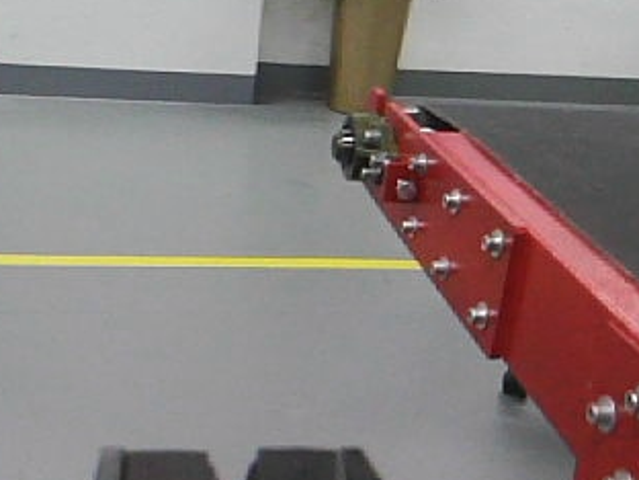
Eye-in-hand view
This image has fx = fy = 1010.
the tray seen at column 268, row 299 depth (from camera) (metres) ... Not found.
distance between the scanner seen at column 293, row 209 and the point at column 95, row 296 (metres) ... Not in frame.
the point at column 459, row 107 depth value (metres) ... 1.01
